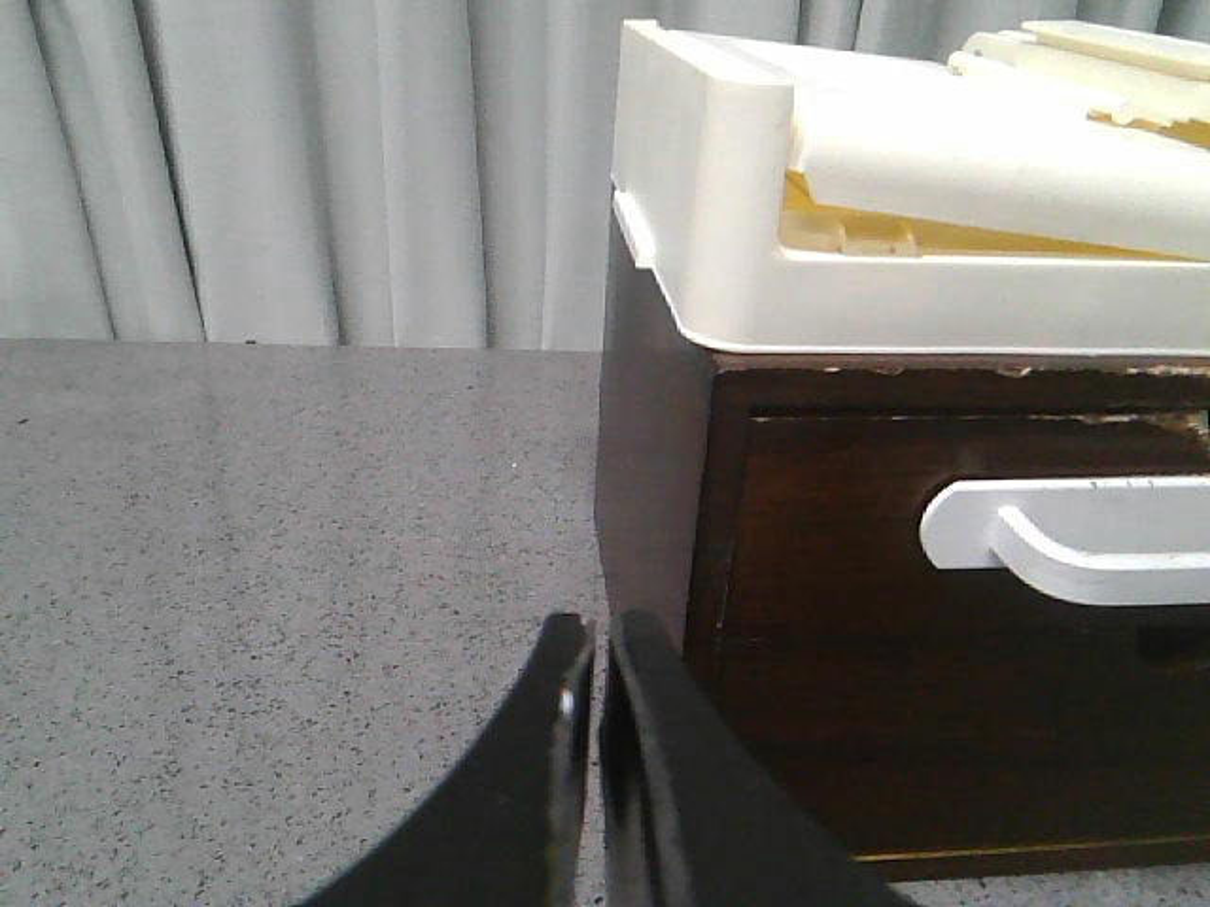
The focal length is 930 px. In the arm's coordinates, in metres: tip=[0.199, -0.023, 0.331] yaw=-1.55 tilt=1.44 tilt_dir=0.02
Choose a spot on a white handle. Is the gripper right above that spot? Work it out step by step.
White handle: at (1059, 539)
Spot straight below the gripper: below the picture
Gap right in the picture ≈ 0.137 m
Gap up in the picture ≈ 0.135 m
Picture right, in the arm's axes = (cos(yaw), sin(yaw)) = (cos(-1.55), sin(-1.55)) = (0.021, -1.000)
Picture up, in the arm's axes = (-sin(yaw), cos(yaw)) = (1.000, 0.021)
Move = gap right × picture right + gap up × picture up = 0.137 × (0.021, -1.000) + 0.135 × (1.000, 0.021) = (0.138, -0.134) m
Goal = tip + move = (0.199, -0.023) + (0.138, -0.134) = (0.337, -0.157) m
Distance to move = √(0.138² + (-0.134)²) = 0.192 m
Lined up (within 0.02 m)? 0.192 ≥ 0.02, so no
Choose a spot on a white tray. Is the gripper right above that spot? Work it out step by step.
White tray: at (757, 210)
Spot straight below the gripper: below the picture
Gap right in the picture ≈ 0.040 m
Gap up in the picture ≈ 0.152 m
Picture right, in the arm's axes = (cos(yaw), sin(yaw)) = (cos(-1.55), sin(-1.55)) = (0.021, -1.000)
Picture up, in the arm's axes = (-sin(yaw), cos(yaw)) = (1.000, 0.021)
Move = gap right × picture right + gap up × picture up = 0.040 × (0.021, -1.000) + 0.152 × (1.000, 0.021) = (0.153, -0.037) m
Goal = tip + move = (0.199, -0.023) + (0.153, -0.037) = (0.352, -0.060) m
Distance to move = √(0.153² + (-0.037)²) = 0.157 m
Lined up (within 0.02 m)? 0.157 ≥ 0.02, so no
